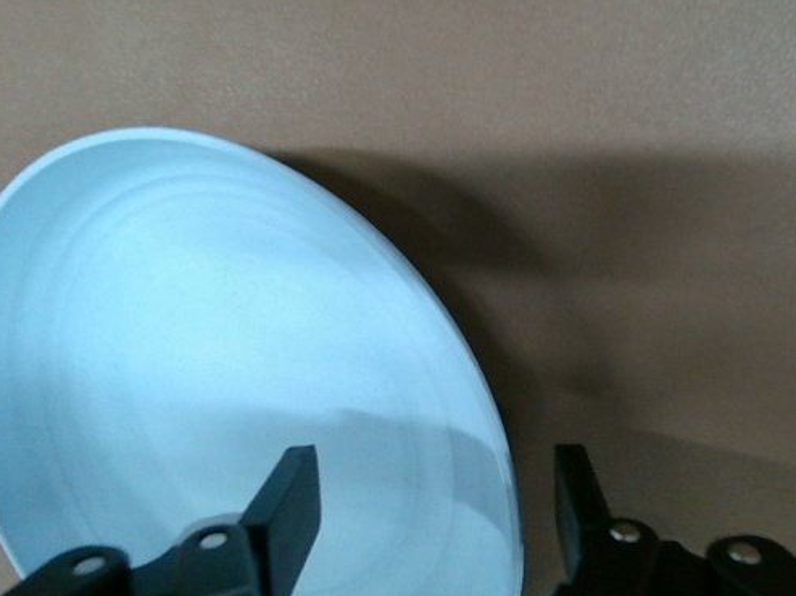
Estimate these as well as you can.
gripper pushed 10 cm where it points... still short of the blue plate at pixel (229, 372)? Answer yes or no. Answer "NOT_FOUND" if you can't see it. Answer: No
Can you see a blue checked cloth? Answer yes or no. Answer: No
